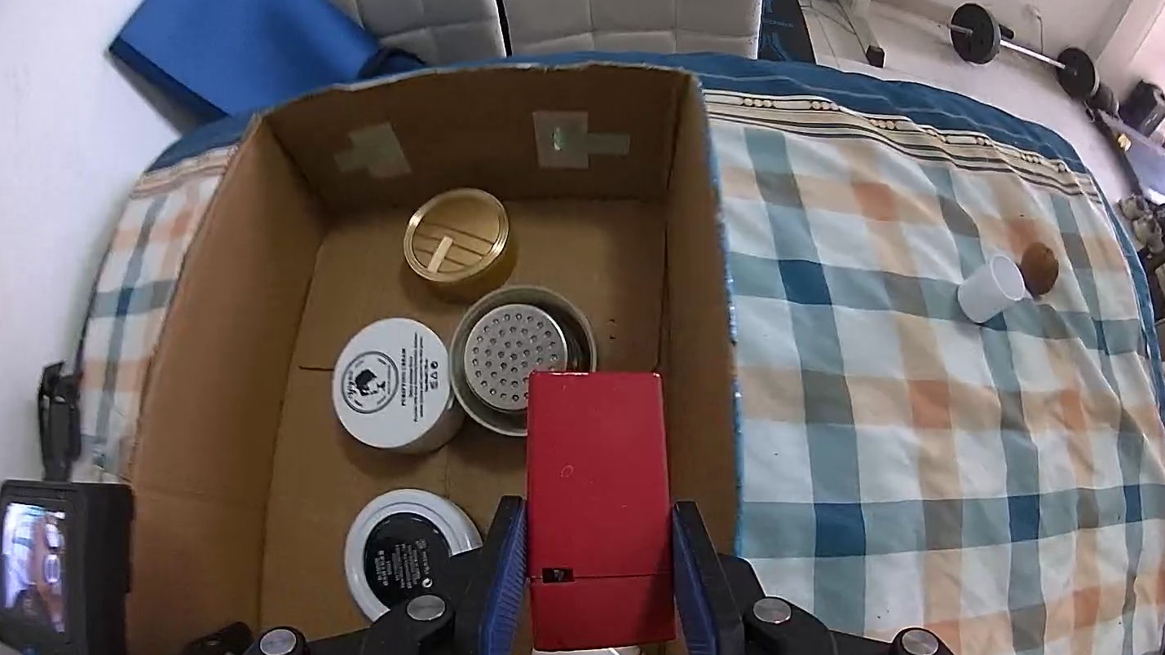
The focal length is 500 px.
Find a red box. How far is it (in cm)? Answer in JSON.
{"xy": [597, 484], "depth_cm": 11.0}
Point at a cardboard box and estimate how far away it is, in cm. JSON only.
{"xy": [275, 288], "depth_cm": 27.1}
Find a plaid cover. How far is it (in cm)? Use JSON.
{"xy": [928, 451], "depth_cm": 25.6}
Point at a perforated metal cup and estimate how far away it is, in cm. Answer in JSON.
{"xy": [522, 353], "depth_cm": 22.5}
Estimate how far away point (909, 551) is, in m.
0.24
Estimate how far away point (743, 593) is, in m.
0.08
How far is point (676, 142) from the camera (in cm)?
25.5
